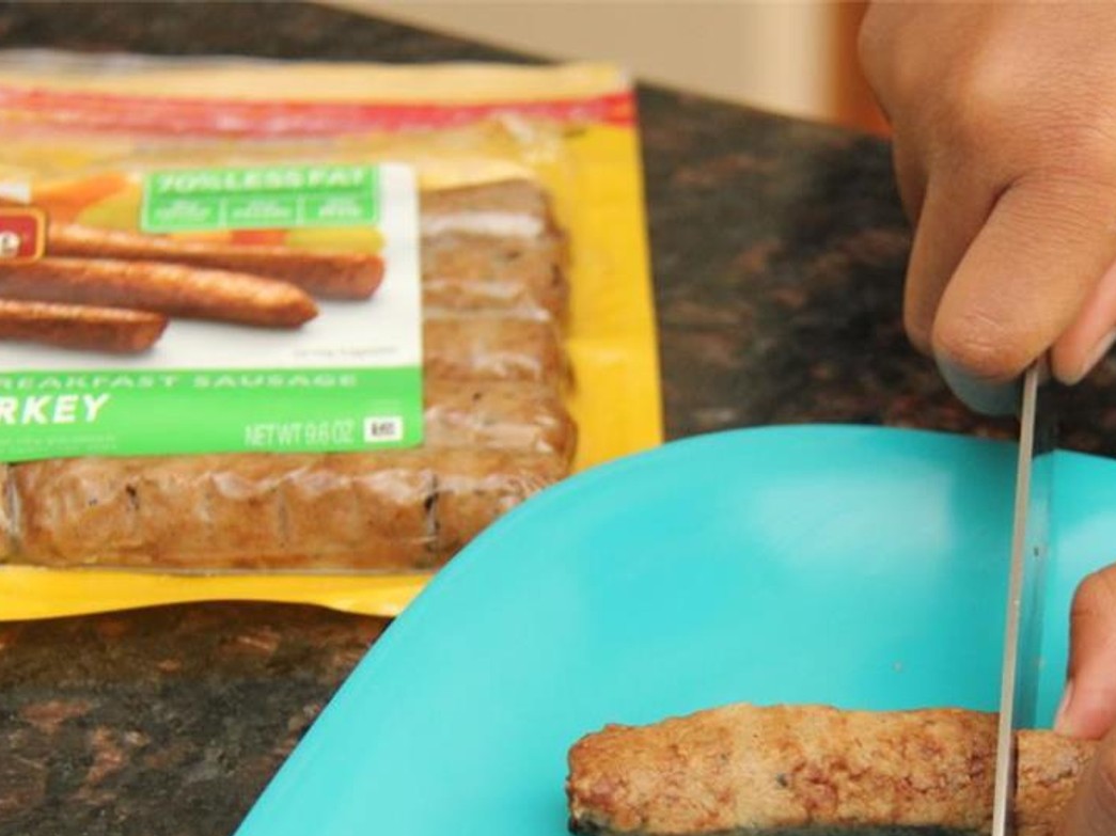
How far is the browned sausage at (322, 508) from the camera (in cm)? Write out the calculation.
Edge pixels: (10, 494), (564, 477)
Real size ≈ 9.1 cm
Size in pixels = sqrt((564 - 10)^2 + (494 - 477)^2) = 554 px
Focal length ≈ 2590 px
Distance from the camera = focal length * real size / size in pixels = 2590 * 9.1 / 554 = 42.5 cm
